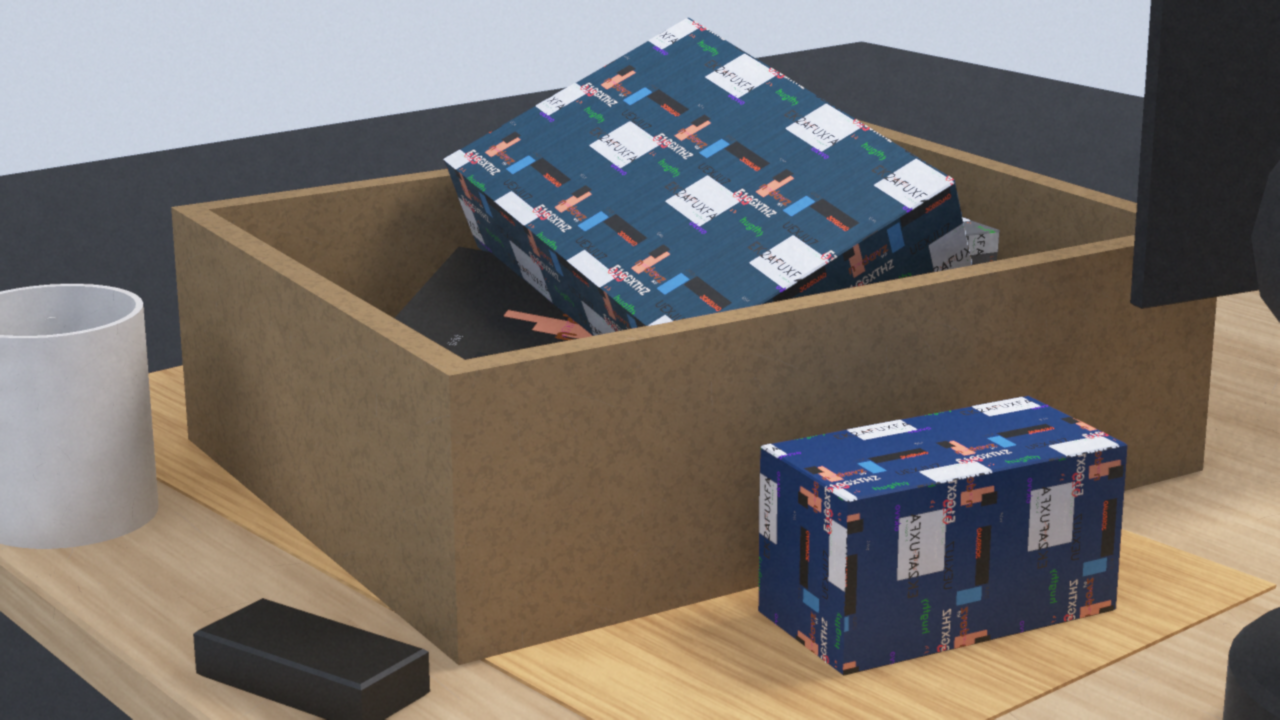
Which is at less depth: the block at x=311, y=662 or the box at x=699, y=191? block
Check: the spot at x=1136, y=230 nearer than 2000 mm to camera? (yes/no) Yes
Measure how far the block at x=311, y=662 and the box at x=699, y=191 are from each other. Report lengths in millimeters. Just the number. 311
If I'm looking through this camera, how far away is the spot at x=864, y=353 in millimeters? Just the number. 936
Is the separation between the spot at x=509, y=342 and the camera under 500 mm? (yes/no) No
